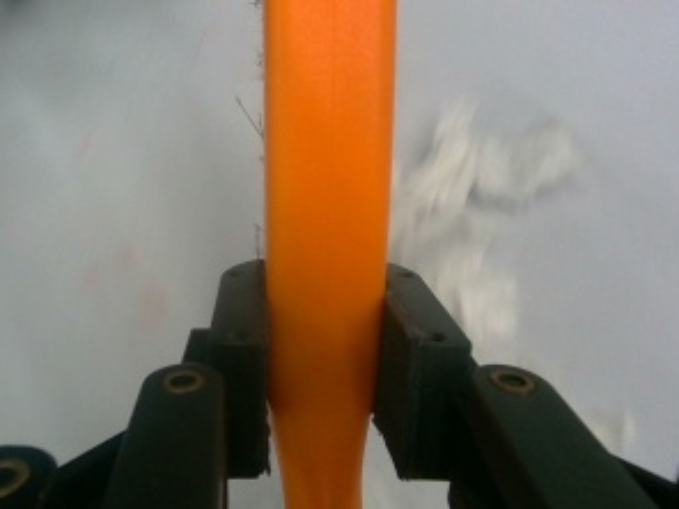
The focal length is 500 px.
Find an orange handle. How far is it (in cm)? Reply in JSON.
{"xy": [326, 147], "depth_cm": 8.3}
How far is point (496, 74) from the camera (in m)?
0.25
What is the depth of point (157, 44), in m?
0.30
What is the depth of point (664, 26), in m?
0.24
